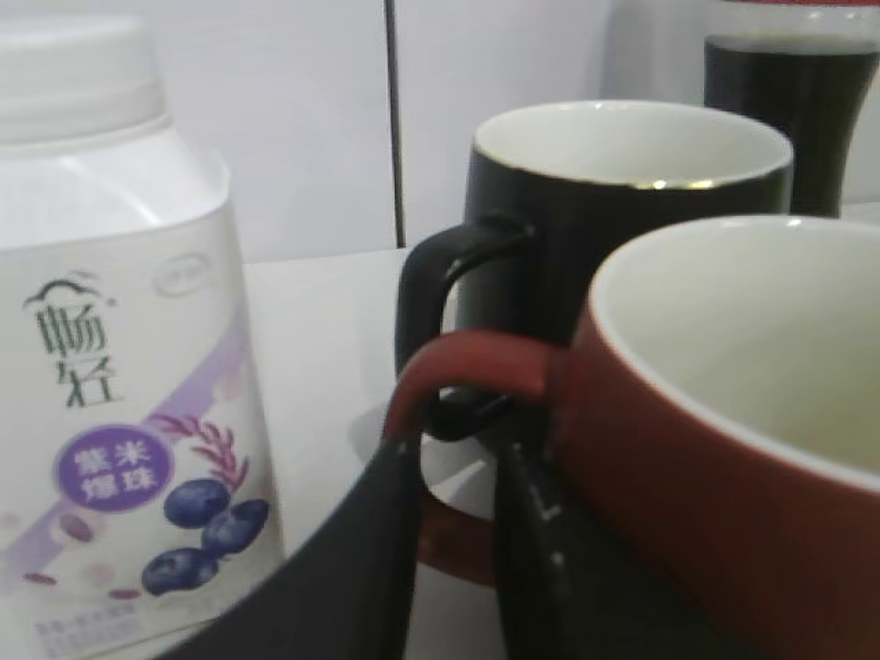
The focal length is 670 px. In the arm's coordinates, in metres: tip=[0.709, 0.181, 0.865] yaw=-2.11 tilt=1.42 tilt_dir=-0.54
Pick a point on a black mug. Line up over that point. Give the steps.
Black mug: at (569, 179)
Spot straight below the gripper: (449, 650)
Gap right in the picture ≈ 0.026 m
Gap up in the picture ≈ 0.055 m
Picture right, in the arm's axes = (cos(yaw), sin(yaw)) = (cos(-2.11), sin(-2.11)) = (-0.513, -0.858)
Picture up, in the arm's axes = (-sin(yaw), cos(yaw)) = (0.858, -0.513)
Move = gap right × picture right + gap up × picture up = 0.026 × (-0.513, -0.858) + 0.055 × (0.858, -0.513) = (0.034, -0.051) m
New position = tip + move = (0.709, 0.181) + (0.034, -0.051) = (0.743, 0.130) m
Length of the move = √(0.034² + (-0.051)²) = 0.061 m
Already lined up (within 0.02 m)? 0.061 ≥ 0.02, so no
